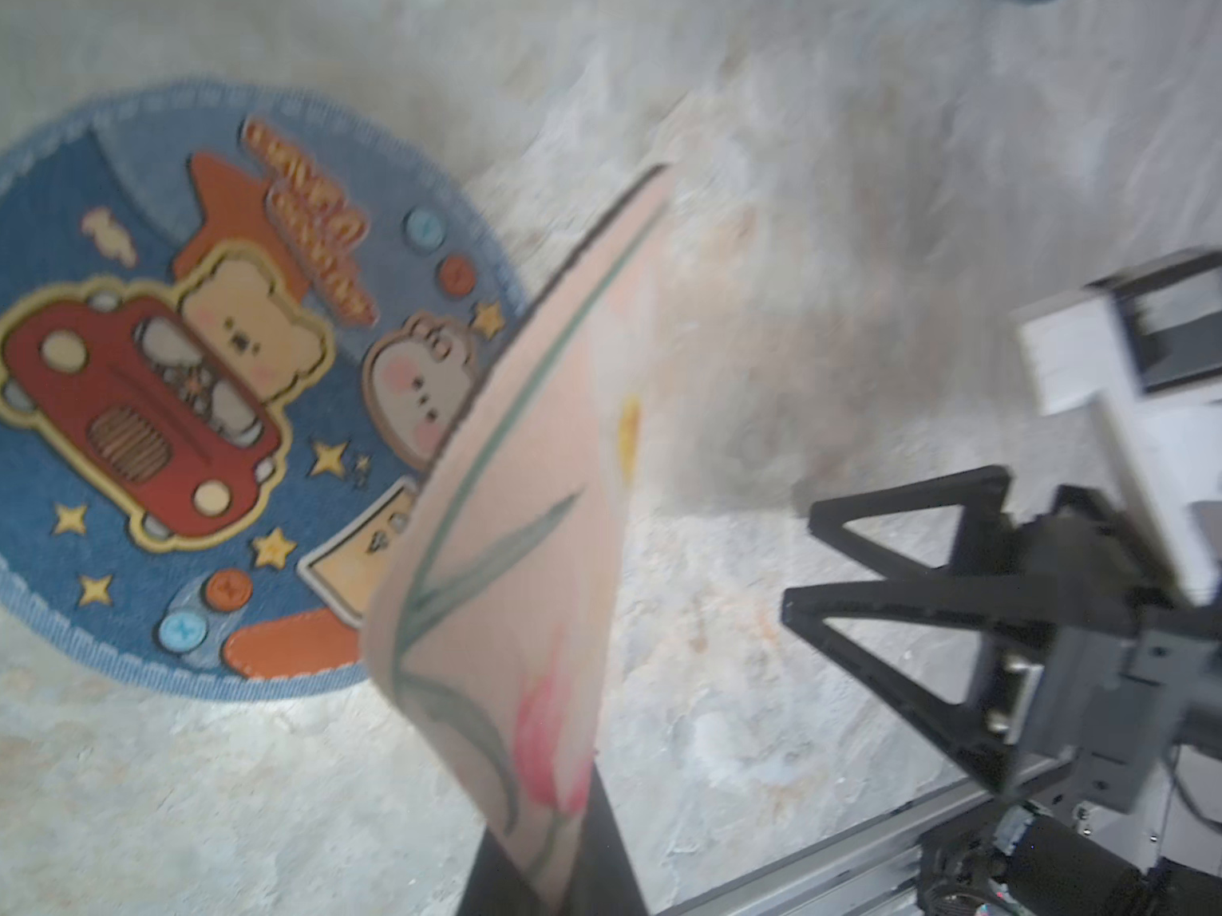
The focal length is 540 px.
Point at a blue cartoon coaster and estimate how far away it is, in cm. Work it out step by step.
Position in the image: (218, 305)
Edge pixels: (62, 648), (307, 94)
Apparent size = √((307 − 62)² + (648 − 94)²) = 606 px
Real size ≈ 16.5 cm
Distance from the camera = focal length × real size ÷ apparent size = 540 × 16.5 ÷ 606 = 14.7 cm
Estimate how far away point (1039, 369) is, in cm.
16.0
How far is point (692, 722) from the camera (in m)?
0.26
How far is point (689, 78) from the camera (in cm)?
20.6
